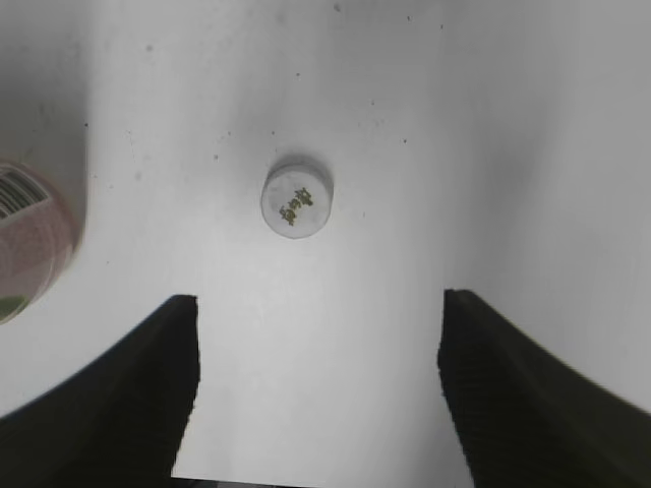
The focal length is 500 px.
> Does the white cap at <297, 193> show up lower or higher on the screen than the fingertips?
higher
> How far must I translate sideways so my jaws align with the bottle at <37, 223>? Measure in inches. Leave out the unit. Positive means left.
4
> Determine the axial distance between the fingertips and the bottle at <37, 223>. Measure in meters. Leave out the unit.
0.07
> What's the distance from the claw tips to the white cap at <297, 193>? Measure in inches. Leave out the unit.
3
